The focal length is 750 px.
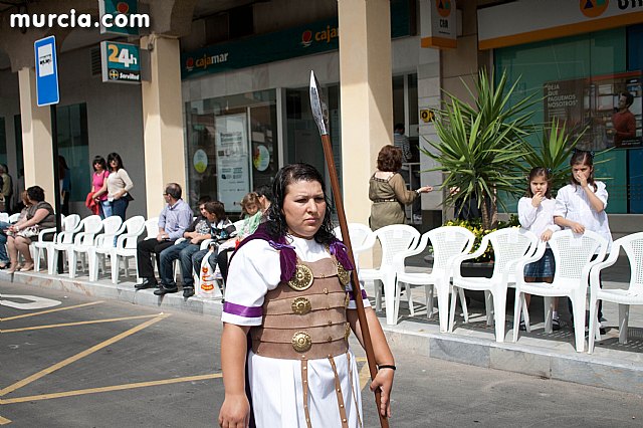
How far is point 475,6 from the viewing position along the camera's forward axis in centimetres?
1293

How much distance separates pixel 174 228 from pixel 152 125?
12.4ft

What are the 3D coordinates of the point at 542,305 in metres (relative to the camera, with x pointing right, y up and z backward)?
(2.43, -1.01, -8.22)

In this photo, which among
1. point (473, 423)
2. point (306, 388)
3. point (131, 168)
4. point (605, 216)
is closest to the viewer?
point (306, 388)

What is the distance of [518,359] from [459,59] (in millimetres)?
8008

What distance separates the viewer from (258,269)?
111 inches

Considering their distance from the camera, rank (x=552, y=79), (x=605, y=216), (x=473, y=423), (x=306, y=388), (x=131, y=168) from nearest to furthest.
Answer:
(x=306, y=388) → (x=473, y=423) → (x=605, y=216) → (x=552, y=79) → (x=131, y=168)

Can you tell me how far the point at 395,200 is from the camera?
29.2 ft

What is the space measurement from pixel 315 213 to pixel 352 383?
0.70m

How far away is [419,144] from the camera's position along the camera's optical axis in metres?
14.5

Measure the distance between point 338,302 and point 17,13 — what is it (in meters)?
15.6

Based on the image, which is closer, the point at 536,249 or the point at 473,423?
the point at 473,423

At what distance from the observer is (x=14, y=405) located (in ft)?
18.6

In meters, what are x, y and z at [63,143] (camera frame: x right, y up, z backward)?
(-8.00, 2.20, -23.12)

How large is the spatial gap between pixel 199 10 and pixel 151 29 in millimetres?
4735

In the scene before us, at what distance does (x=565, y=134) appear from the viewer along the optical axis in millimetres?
12180

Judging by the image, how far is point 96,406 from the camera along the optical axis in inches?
219

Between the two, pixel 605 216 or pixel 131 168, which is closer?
pixel 605 216

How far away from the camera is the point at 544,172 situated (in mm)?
7246

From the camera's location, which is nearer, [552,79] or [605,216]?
[605,216]

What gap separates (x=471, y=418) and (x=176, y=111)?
981 centimetres

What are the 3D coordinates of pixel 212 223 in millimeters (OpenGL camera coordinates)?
(-1432, -125, -9789)

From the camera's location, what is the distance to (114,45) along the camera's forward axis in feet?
41.5
